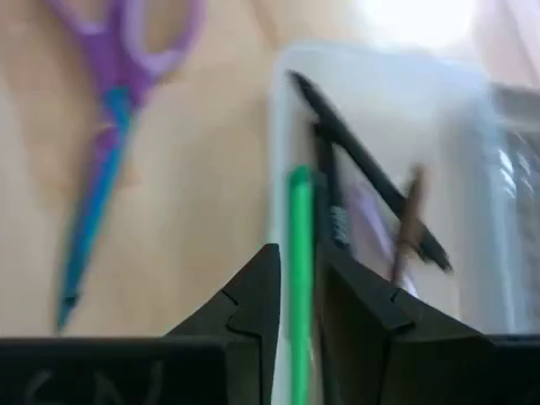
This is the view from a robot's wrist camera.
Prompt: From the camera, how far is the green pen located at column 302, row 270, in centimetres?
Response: Approx. 18.5 centimetres.

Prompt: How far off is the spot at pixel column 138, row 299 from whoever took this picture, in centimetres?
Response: Approx. 17.5 centimetres.

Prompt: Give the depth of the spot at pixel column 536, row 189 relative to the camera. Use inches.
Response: Approx. 10.3 inches.

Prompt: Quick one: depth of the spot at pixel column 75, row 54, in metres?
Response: Approx. 0.185 metres.

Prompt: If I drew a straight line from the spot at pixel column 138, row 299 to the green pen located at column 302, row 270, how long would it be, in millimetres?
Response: Approx. 80 millimetres.

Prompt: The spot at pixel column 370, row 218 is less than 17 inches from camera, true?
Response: Yes.

